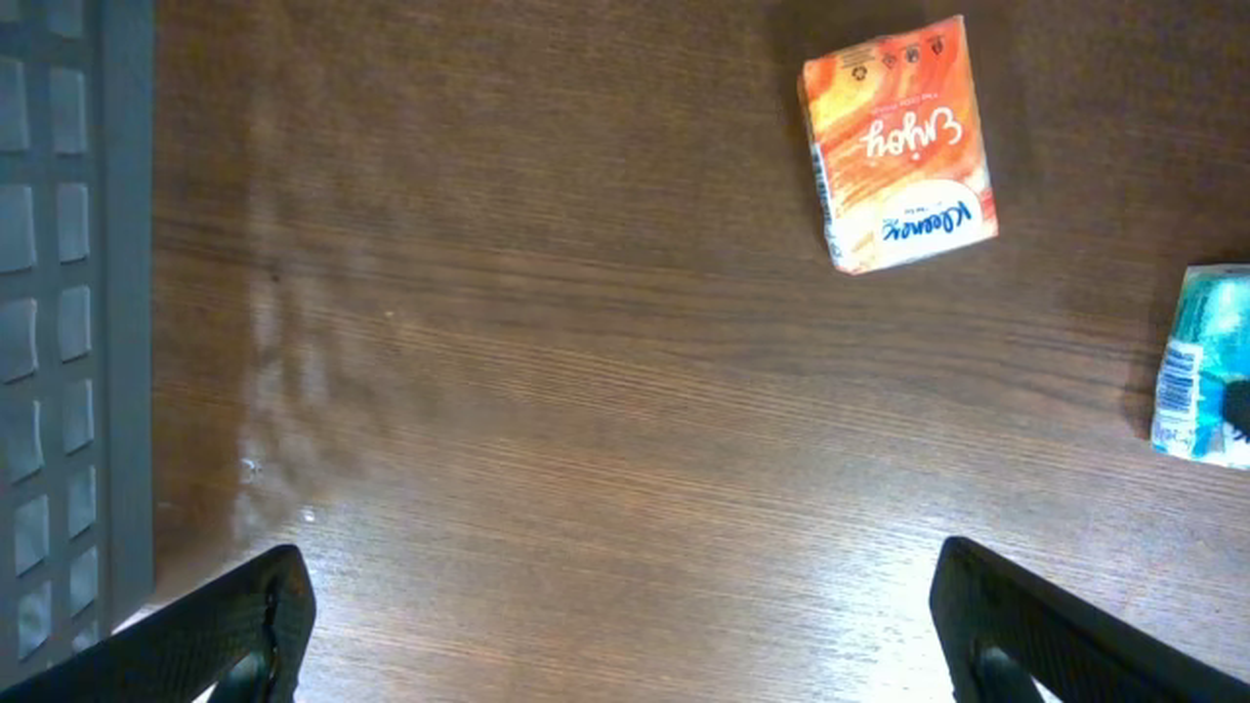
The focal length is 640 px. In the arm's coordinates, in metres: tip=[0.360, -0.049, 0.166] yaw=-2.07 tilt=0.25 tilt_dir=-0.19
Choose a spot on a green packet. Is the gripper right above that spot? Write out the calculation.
Green packet: pixel (1204, 372)
Going straight down, the gripper lands at: (658, 343)
Error right in the image ≈ 0.206 m
Error up in the image ≈ -0.003 m
Image right, in the arm's axes = (cos(yaw), sin(yaw)) = (cos(-2.07), sin(-2.07)) = (-0.479, -0.878)
Image up, in the arm's axes = (-sin(yaw), cos(yaw)) = (0.878, -0.479)
Move = error right × image right + error up × image up = 0.206 × (-0.479, -0.878) + (-0.003) × (0.878, -0.479) = (-0.101, -0.179) m
Target = tip + move = (0.360, -0.049) + (-0.101, -0.179) = (0.259, -0.228) m
Length of the move = √((-0.101)² + (-0.179)²) = 0.206 m
Lined up (within 0.02 m)? 0.206 ≥ 0.02, so no
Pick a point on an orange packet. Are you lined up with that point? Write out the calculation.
Orange packet: pixel (887, 96)
Going straight down, the gripper lands at: (658, 343)
Error right in the image ≈ 0.075 m
Error up in the image ≈ 0.092 m
Image right, in the arm's axes = (cos(yaw), sin(yaw)) = (cos(-2.07), sin(-2.07)) = (-0.479, -0.878)
Image up, in the arm's axes = (-sin(yaw), cos(yaw)) = (0.878, -0.479)
Move = error right × image right + error up × image up = 0.075 × (-0.479, -0.878) + 0.092 × (0.878, -0.479) = (0.045, -0.110) m
Target = tip + move = (0.360, -0.049) + (0.045, -0.110) = (0.405, -0.159) m
Length of the move = √(0.045² + (-0.110)²) = 0.119 m
Lined up (within 0.02 m)? 0.119 ≥ 0.02, so no
